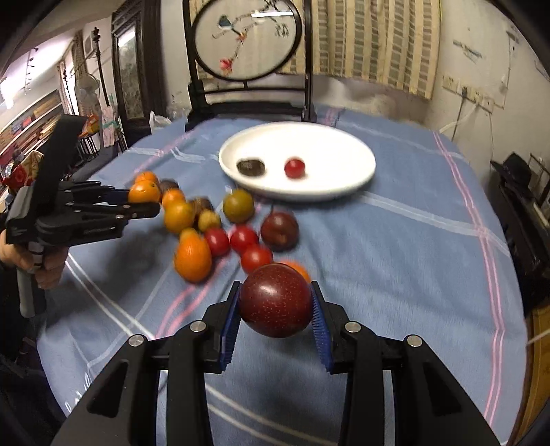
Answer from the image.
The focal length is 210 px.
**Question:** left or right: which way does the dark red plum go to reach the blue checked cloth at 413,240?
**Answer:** Right.

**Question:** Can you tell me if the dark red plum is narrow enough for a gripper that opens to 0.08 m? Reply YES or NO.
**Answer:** YES.

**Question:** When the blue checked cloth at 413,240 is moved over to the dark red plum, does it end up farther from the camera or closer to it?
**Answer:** Closer.

